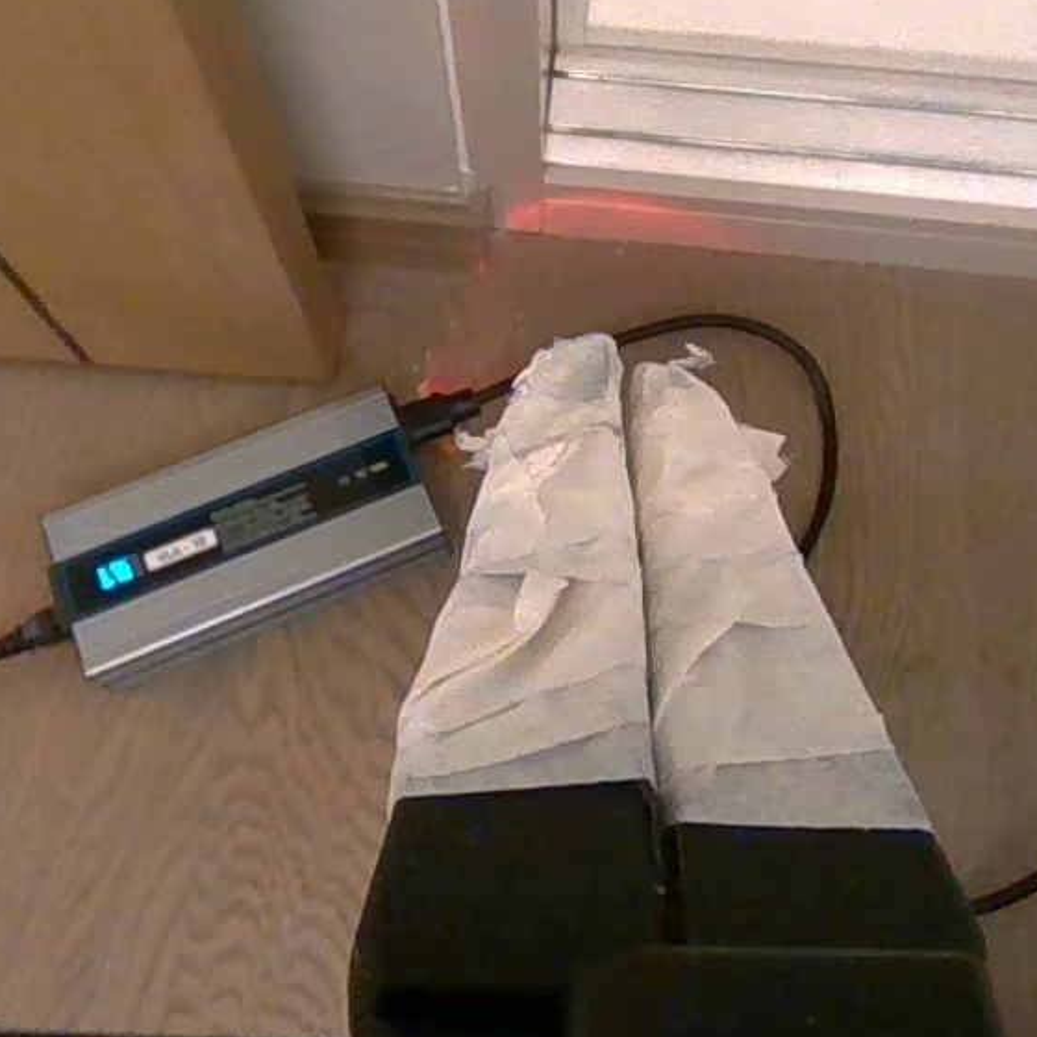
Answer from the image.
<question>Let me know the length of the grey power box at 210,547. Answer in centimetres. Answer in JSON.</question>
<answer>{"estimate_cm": 22}</answer>
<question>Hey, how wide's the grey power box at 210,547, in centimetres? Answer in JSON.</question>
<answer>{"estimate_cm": 11}</answer>
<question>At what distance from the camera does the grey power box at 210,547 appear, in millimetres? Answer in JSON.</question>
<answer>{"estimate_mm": 704}</answer>
